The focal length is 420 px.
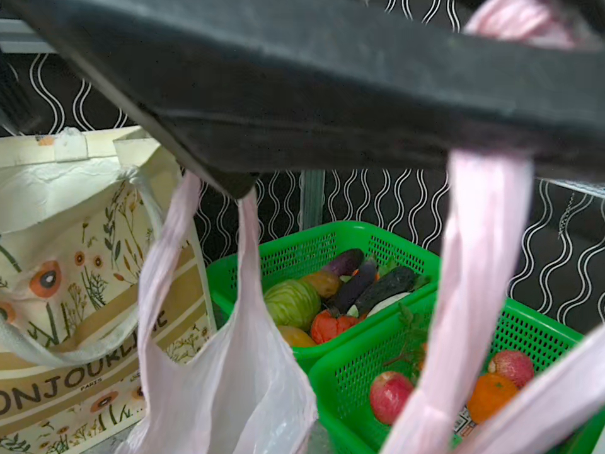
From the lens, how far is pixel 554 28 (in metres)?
0.060

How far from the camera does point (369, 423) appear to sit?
20.05 inches

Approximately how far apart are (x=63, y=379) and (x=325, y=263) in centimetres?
50.5

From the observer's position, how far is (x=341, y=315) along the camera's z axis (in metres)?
0.615

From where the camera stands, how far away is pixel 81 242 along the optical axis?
0.404 m

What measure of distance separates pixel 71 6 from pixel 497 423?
0.077 meters

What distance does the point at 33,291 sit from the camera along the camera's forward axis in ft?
1.175

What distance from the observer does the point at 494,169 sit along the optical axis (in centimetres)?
5.7

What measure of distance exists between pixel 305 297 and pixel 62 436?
13.05 inches

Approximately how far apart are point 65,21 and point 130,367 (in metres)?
0.490

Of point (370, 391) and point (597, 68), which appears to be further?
point (370, 391)

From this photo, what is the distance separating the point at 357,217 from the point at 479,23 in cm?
81.0

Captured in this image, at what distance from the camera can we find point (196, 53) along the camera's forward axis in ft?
0.172

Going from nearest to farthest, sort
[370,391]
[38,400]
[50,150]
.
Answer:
1. [38,400]
2. [370,391]
3. [50,150]

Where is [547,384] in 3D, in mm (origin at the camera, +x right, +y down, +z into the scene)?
(38, 23, 60)

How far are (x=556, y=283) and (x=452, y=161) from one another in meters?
0.642

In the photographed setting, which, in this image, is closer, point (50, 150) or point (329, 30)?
point (329, 30)

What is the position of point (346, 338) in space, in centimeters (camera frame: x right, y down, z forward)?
(5.6, 13.4, 52.0)

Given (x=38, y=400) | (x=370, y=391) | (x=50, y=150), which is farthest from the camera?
(x=50, y=150)

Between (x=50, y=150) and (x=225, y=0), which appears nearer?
(x=225, y=0)

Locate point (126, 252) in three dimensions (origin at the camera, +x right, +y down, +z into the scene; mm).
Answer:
(-181, 28, 455)

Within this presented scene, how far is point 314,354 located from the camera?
0.495 meters

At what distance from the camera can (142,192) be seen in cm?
42.9
